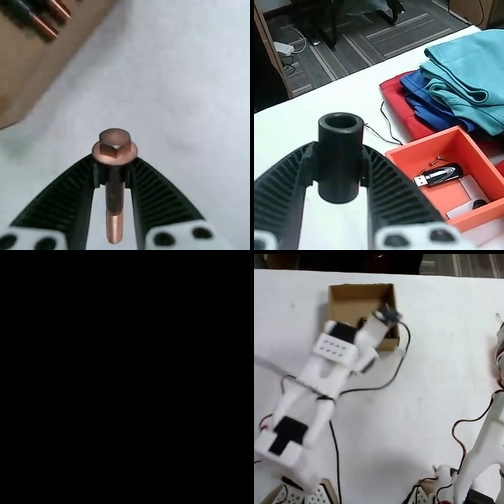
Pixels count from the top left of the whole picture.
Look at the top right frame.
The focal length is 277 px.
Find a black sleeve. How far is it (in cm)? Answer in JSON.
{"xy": [340, 148], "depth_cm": 12.1}
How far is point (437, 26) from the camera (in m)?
1.939
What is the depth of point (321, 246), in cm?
32.2
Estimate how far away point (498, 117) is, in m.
0.330
